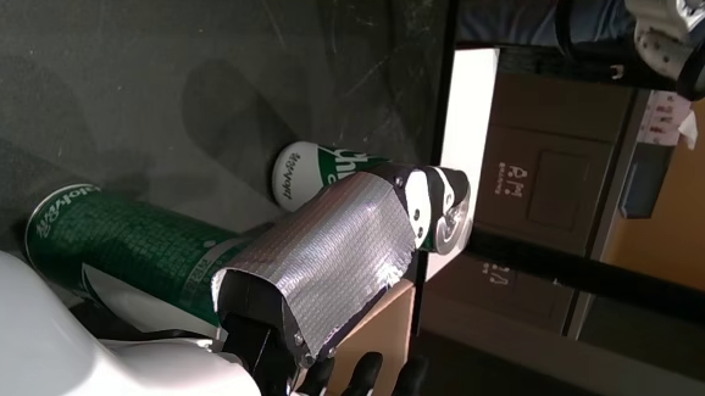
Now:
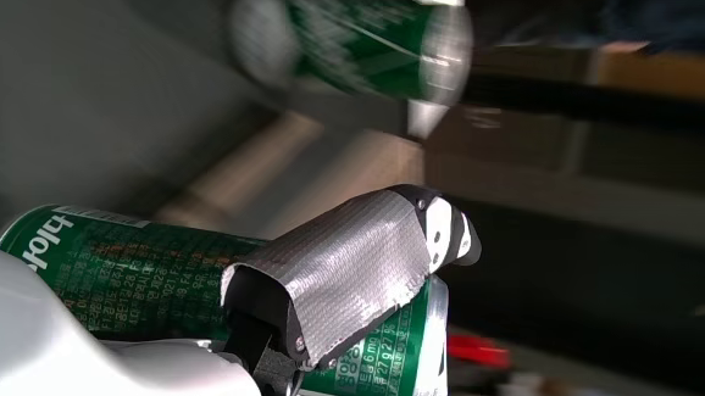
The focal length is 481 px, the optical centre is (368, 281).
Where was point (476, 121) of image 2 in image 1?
[486, 274]
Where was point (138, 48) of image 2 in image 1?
[185, 166]
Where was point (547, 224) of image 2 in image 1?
[547, 385]
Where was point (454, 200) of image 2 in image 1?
[457, 346]
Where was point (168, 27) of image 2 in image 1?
[216, 154]
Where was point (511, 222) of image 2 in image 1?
[511, 377]
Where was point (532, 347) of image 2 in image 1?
out of view
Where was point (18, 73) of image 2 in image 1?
[79, 171]
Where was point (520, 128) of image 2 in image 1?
[527, 288]
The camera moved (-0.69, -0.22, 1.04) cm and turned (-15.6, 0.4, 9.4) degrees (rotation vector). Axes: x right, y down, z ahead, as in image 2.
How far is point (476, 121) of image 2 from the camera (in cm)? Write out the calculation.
In image 1: (486, 274)
Lens distortion: small
With the camera's turn undone = (486, 274) rotated by (15.6, -0.4, -9.4) degrees = (474, 120)
Parallax in x = 474 − 476 = -2 px, too small to triangulate
Estimated depth ≈ 207.6 cm
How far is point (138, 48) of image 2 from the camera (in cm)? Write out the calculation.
In image 1: (185, 166)
Lens distortion: small
With the camera's turn undone = (185, 166) rotated by (15.6, -0.4, -9.4) degrees = (133, 51)
Parallax in x = 133 − 138 = -5 px, too small to triangulate
Estimated depth ≈ 23.2 cm
